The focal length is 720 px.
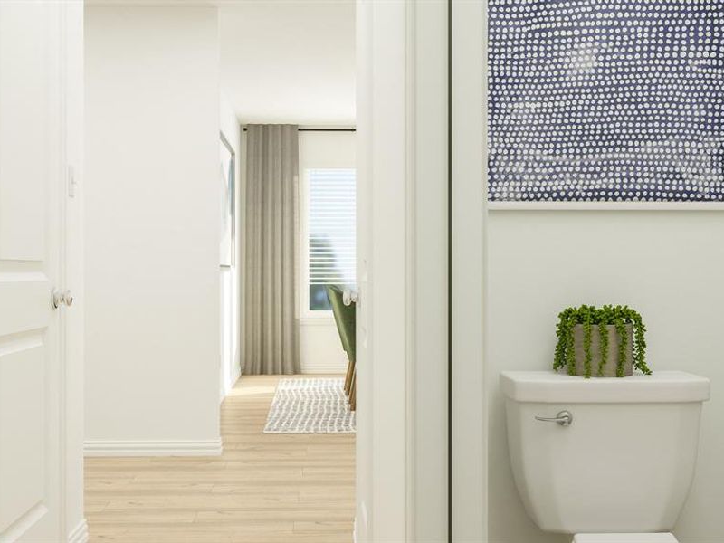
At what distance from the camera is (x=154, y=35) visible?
3.54m

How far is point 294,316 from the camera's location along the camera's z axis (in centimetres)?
671

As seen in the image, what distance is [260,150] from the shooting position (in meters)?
6.65

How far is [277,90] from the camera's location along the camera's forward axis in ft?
17.9

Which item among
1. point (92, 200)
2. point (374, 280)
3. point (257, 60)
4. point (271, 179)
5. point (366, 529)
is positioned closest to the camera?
point (374, 280)

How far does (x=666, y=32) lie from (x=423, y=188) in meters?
1.42

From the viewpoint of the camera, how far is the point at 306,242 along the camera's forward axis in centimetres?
684

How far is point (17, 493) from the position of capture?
1735mm

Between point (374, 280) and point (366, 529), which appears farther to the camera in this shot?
point (366, 529)

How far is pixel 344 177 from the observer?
6.90 metres

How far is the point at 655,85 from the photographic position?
177 cm

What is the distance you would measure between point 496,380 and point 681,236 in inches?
22.5

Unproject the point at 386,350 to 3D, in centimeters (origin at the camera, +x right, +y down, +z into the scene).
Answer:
(4, 14, 129)

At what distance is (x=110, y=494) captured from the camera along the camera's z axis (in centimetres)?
288

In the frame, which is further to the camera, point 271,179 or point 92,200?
point 271,179

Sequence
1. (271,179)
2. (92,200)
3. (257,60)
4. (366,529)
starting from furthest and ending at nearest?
(271,179), (257,60), (92,200), (366,529)

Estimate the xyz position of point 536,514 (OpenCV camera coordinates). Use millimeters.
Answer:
(394, 551, 1642)

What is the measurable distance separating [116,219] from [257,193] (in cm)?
318

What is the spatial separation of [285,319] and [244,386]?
1020 mm

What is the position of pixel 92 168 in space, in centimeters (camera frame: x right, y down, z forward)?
(-134, -51, 353)

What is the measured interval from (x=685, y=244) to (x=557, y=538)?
79 cm

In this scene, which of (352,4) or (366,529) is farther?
(352,4)

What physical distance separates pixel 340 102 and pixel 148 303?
2894 mm
